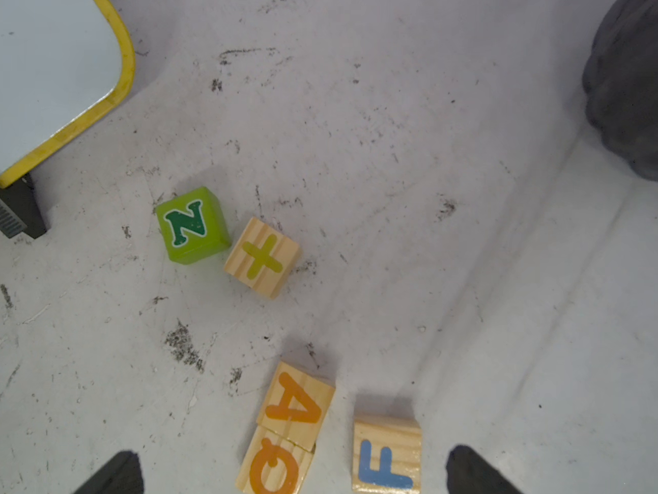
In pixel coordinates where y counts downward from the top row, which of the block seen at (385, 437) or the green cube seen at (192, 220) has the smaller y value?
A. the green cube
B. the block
A. the green cube
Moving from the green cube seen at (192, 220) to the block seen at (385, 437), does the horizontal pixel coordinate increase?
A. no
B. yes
B. yes
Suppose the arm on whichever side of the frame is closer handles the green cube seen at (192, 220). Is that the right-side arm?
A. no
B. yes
A. no
